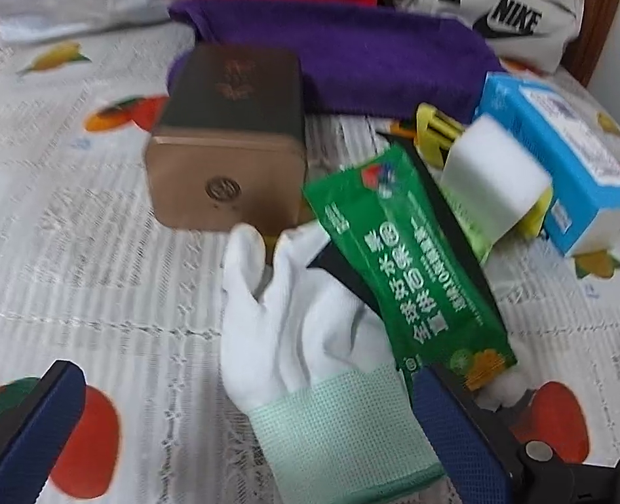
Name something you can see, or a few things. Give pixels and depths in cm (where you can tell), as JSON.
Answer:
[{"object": "brown-and-dark metal tin", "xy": [230, 144], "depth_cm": 18.1}, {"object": "lace-and-fruit-print tablecloth", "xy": [73, 255]}, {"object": "green printed sachet", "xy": [413, 269], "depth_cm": 18.5}, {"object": "mint-green cuff", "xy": [343, 445], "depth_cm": 15.7}]

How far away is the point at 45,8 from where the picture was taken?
0.321m

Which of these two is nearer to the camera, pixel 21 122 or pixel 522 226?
pixel 522 226

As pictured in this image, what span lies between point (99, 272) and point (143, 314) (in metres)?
0.037

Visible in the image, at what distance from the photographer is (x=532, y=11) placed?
0.442m

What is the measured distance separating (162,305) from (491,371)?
0.163m

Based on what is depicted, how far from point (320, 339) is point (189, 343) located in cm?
6.0

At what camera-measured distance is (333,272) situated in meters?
0.193

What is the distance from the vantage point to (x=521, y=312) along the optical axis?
220mm

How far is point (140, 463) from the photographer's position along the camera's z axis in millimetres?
140

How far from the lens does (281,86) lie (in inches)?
8.51

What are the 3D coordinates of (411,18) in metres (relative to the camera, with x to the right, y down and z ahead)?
(0.141, -0.295, 0.444)

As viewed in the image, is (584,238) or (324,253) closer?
(324,253)

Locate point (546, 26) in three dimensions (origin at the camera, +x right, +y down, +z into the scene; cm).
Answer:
(37.0, -32.9, 45.8)

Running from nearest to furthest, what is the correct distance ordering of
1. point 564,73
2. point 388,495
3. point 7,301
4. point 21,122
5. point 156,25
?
1. point 388,495
2. point 7,301
3. point 21,122
4. point 156,25
5. point 564,73

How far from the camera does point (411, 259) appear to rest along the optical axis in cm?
18.6

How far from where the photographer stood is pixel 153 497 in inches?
5.21

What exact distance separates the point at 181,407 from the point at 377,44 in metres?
0.430
